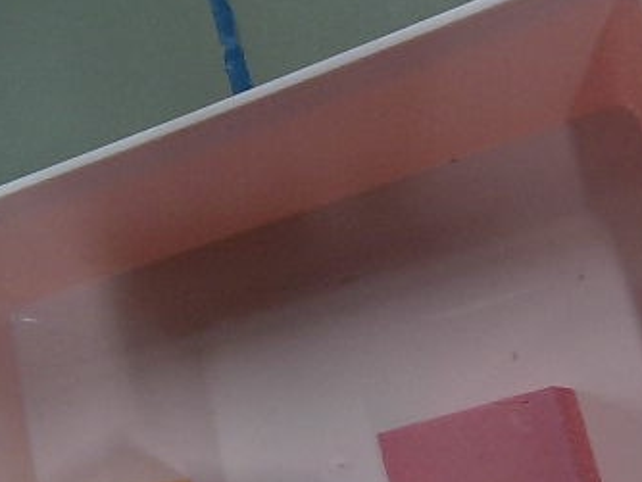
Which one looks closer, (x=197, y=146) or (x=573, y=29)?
(x=573, y=29)

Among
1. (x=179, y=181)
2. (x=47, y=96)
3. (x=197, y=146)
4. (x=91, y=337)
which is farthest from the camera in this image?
(x=47, y=96)

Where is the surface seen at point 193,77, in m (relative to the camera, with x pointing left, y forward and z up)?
(0.059, 0.426, 0.075)

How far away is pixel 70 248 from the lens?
0.38 m

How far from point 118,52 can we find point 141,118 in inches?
1.44

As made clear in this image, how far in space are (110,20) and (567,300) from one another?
0.26m

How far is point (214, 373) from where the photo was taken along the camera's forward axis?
1.292 ft

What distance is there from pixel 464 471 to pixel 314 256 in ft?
0.43

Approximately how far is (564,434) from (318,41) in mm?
213

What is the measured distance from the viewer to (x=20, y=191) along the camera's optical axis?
1.054 ft

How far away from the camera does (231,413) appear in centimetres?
38.7

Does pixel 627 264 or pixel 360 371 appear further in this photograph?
pixel 360 371

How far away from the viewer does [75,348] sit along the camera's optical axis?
0.42 m

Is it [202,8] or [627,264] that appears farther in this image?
[202,8]

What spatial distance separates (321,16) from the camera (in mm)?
405

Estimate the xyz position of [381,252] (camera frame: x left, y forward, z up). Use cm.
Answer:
(-2.5, 37.3, -0.5)

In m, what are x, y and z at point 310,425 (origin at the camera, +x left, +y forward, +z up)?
(0.005, 0.373, -0.078)

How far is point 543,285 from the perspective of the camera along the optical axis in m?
0.34

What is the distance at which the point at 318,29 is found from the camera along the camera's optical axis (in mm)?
405

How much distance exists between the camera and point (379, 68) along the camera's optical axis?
0.28 metres

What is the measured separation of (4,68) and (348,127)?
0.756 ft

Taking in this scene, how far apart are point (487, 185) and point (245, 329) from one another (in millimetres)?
122

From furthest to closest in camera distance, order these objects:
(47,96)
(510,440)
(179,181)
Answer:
1. (47,96)
2. (179,181)
3. (510,440)
